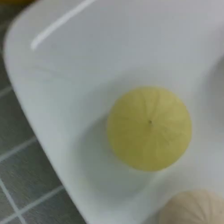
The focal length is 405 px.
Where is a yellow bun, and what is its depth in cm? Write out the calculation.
Position in the image: (148, 129)
Endpoints: (149, 86), (149, 171)
Size in the image = 171 - 86 = 85 px
True size ~ 5.5 cm
Distance = focal length * true size / size in the image = 405 * 5.5 / 85 = 26.2 cm
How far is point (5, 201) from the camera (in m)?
0.297
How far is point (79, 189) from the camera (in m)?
0.282
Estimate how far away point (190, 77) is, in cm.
29.3
